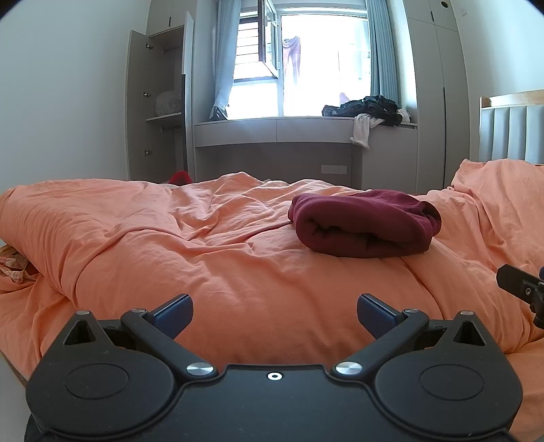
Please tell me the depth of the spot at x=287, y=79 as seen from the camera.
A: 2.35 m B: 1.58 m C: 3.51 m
A
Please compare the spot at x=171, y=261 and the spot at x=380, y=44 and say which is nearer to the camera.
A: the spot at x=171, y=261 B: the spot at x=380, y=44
A
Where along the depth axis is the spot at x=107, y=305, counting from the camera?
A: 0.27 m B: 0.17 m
A
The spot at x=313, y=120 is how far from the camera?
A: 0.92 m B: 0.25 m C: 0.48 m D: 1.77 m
D
